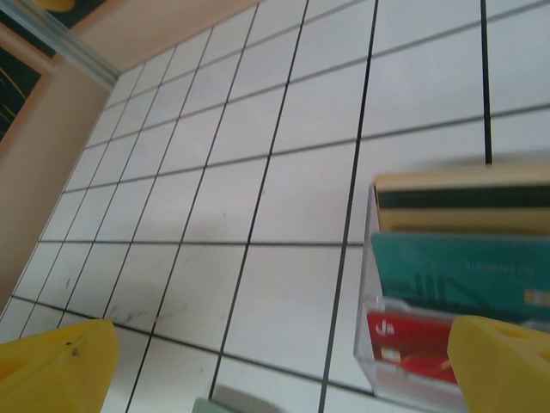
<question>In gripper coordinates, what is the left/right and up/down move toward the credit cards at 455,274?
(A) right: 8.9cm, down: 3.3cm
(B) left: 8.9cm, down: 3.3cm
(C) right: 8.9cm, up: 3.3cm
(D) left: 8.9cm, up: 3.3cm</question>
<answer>(A)</answer>
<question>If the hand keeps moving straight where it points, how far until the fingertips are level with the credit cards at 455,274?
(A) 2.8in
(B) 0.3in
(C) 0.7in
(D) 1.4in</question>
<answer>(A)</answer>
